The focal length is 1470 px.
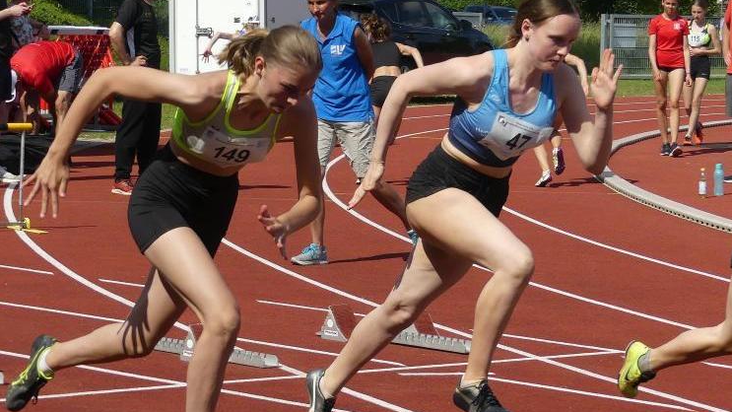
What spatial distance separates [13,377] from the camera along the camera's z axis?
7362 millimetres

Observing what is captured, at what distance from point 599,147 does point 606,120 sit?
13cm

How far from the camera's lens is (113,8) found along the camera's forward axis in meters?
37.0

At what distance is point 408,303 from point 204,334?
45.1 inches

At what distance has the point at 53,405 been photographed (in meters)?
6.77

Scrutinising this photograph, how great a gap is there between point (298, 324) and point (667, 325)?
2308mm

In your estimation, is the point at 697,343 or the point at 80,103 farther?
the point at 697,343

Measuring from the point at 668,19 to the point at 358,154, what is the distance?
325 inches

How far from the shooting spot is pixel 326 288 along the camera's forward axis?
1005 centimetres

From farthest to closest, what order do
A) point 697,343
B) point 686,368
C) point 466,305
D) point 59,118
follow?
point 59,118, point 466,305, point 686,368, point 697,343

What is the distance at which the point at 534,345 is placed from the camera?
27.7 feet

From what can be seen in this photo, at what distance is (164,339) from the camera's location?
316 inches

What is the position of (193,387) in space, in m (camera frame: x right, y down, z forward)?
(-0.62, 0.66, 5.31)

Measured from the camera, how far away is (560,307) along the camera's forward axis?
9.66 m

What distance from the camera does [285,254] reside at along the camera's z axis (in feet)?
18.0

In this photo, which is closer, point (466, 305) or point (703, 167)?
point (466, 305)

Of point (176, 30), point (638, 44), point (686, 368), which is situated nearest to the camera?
point (686, 368)

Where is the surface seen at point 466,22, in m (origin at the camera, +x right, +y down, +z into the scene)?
(2.04, -3.73, 29.79)

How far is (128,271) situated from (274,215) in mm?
2701

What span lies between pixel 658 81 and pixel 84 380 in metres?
12.3

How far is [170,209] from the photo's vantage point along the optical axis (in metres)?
5.63

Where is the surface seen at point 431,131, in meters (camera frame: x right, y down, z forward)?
(1.00, -1.14, 22.54)
